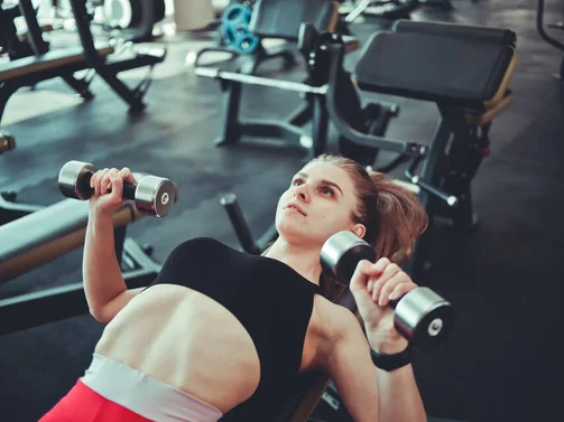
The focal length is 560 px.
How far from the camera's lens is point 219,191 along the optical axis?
9.43 ft

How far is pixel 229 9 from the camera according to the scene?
4.31m

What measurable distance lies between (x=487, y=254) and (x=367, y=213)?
1.31 metres

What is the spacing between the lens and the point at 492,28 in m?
1.82

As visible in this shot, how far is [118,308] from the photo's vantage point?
1.15 m

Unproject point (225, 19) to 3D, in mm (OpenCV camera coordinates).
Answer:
(-422, -1446, 4274)

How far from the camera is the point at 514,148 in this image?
3428mm

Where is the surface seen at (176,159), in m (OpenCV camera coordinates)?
(-0.61, -0.30, 3.30)

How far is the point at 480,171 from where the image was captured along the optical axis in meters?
3.10

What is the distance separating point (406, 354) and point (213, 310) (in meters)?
0.34

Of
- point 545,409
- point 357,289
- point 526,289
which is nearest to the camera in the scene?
point 357,289

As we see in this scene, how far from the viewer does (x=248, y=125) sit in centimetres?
351

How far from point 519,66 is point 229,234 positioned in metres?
4.02

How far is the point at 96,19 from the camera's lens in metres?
6.27

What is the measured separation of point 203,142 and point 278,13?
913 millimetres

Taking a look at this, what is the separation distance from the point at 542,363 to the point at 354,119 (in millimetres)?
1305

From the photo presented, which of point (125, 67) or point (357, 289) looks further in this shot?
point (125, 67)

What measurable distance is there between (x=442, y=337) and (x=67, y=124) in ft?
11.9

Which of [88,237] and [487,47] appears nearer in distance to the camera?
[88,237]

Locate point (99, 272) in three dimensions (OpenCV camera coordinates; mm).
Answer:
(-360, 122, 1126)

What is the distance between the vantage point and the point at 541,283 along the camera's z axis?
2100 millimetres

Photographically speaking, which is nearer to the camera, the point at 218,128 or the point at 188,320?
the point at 188,320

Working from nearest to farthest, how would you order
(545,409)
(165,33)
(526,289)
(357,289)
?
1. (357,289)
2. (545,409)
3. (526,289)
4. (165,33)
